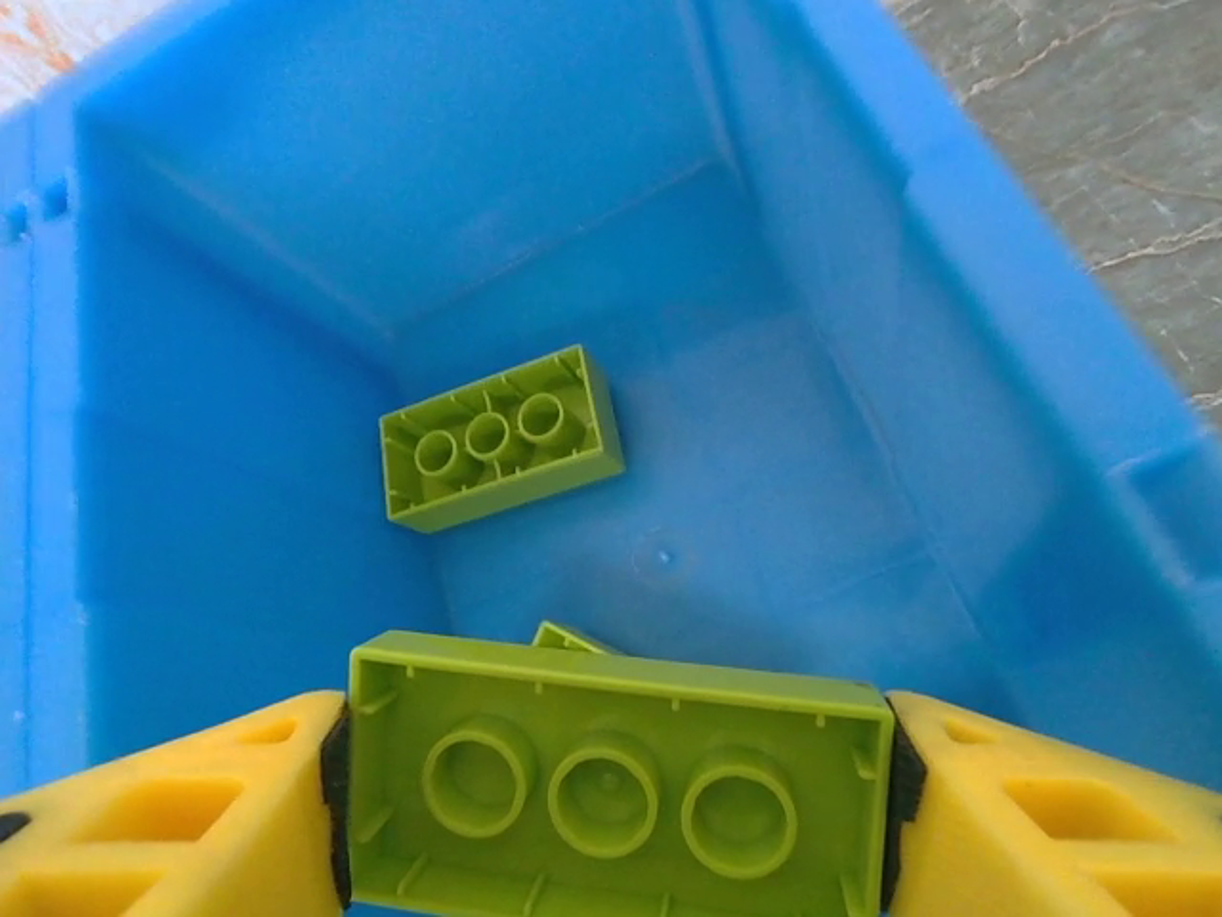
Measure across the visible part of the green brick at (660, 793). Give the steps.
True size ≈ 6.2 cm
Endpoints: (354, 768), (885, 812)
Size in pixels = √((885 − 354)² + (812 − 768)²) = 533 px
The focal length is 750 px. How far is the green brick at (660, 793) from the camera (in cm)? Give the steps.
Depth = focal length × true size / size in pixels = 750 × 6.2 / 533 = 8.7 cm
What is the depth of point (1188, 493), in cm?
6.9
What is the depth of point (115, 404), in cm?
13.5
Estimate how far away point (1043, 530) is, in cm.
9.9
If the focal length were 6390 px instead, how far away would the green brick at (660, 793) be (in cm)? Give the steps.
Depth = focal length × true size / size in pixels = 6390 × 6.2 / 533 = 74.3 cm
